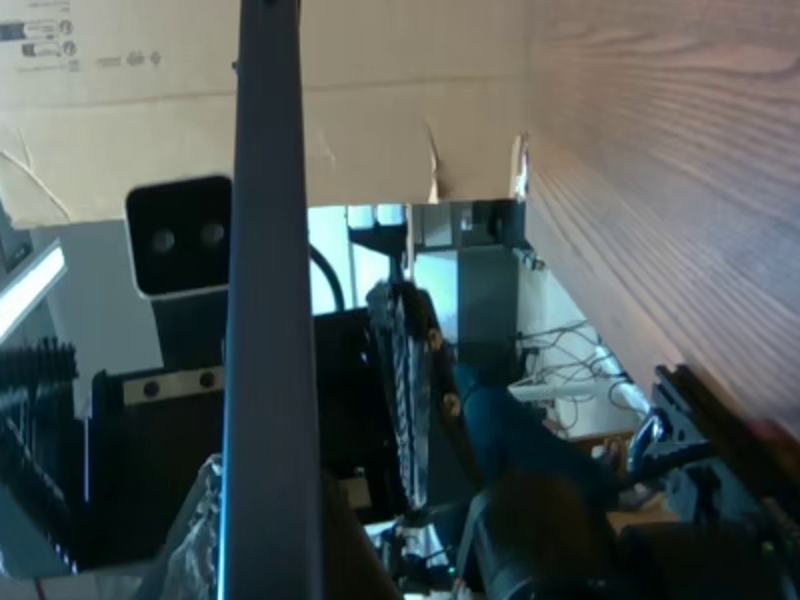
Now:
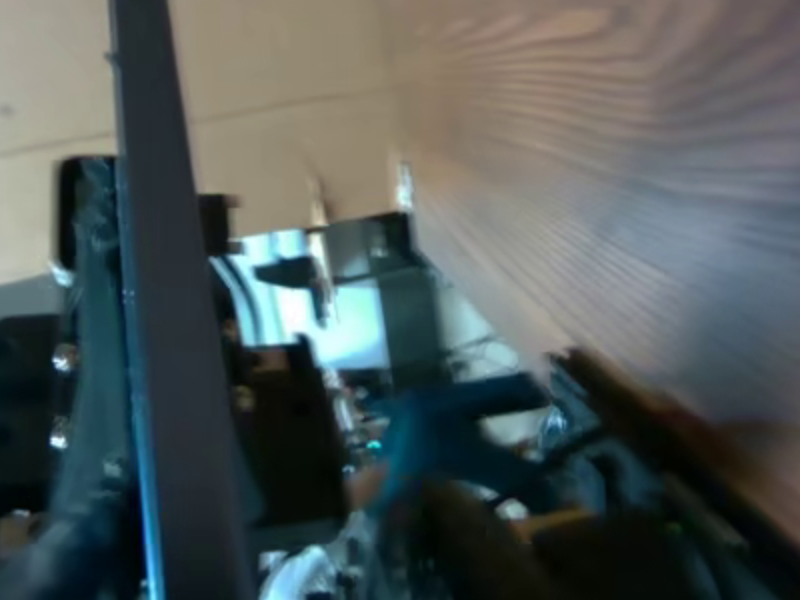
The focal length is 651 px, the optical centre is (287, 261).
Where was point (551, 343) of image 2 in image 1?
[659, 356]
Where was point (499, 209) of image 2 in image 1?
[626, 219]
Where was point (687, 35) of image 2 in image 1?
out of view
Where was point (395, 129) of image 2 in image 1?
[522, 118]
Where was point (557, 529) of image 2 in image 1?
[651, 528]
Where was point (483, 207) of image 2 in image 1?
[608, 213]
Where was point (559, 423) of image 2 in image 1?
[654, 431]
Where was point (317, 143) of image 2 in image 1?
[442, 123]
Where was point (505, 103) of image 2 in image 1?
[653, 119]
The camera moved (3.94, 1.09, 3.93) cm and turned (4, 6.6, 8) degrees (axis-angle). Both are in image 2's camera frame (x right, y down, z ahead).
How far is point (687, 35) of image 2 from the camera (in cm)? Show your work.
Same point in image 1: out of view, so can't triangulate
Depth by eye ≈ 25.3 cm
